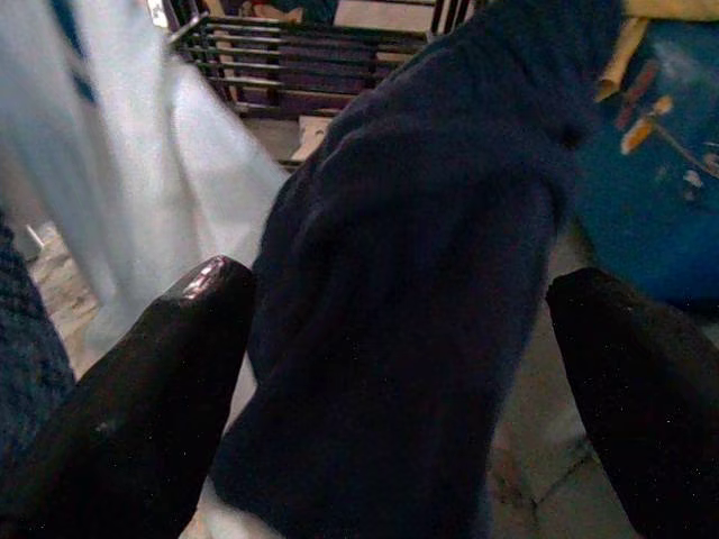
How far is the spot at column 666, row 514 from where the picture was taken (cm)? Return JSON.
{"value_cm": 6.5}
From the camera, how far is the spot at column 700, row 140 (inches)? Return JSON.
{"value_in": 15.4}
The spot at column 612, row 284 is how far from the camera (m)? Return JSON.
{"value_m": 0.086}
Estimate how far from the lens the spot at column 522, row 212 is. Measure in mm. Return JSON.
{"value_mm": 99}
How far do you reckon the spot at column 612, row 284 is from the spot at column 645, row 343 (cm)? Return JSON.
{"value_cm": 2.0}
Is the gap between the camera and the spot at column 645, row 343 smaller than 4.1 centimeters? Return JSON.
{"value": false}
